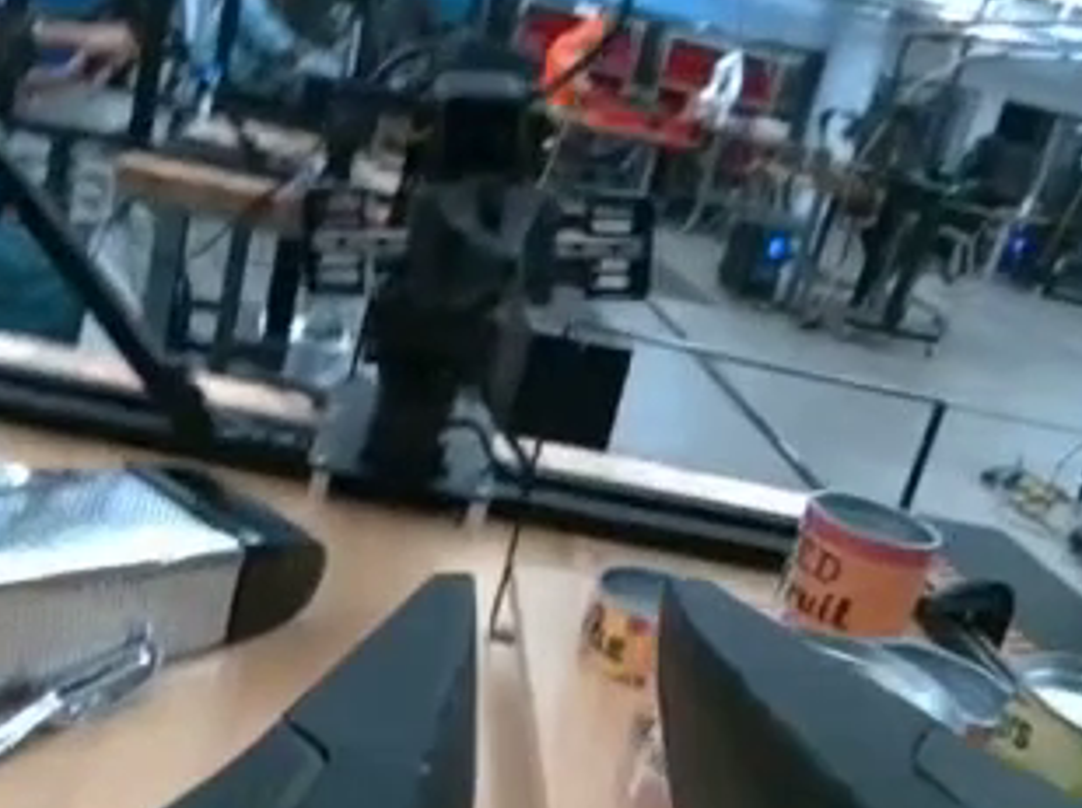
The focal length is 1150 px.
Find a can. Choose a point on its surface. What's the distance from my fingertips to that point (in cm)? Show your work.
Where the fingertips would meet: at (570, 648), depth ~ 10.9 cm
Can: at (856, 578), depth ~ 52.0 cm
Forward = object depth - fingertip depth = 52.0 - 10.9 = 41.1 cm
Right of the fingertips ~ 17.0 cm
Down from the fingertips ~ 3.9 cm
Straight-line distance = sqrt(forward**2 + right**2 + down**2) = sqrt(41.1**2 + 17.0**2 + 3.9**2) = 44.6 cm
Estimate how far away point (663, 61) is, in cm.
480.4
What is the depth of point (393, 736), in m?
0.073
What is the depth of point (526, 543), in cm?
75.3
